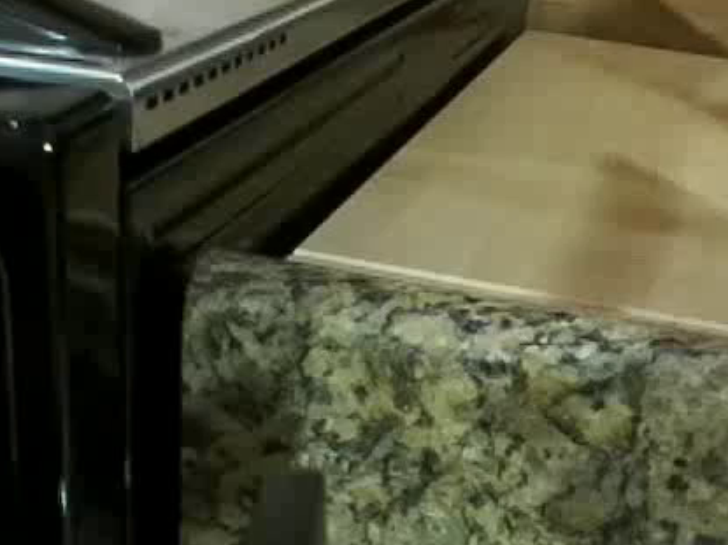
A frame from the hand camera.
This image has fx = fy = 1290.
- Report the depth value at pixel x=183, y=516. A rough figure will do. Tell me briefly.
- It's roughly 466 mm from the lens.
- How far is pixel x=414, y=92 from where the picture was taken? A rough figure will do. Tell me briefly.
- Around 735 mm.
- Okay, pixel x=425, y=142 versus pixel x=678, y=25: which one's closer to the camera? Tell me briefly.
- Pretty sure it's pixel x=425, y=142.
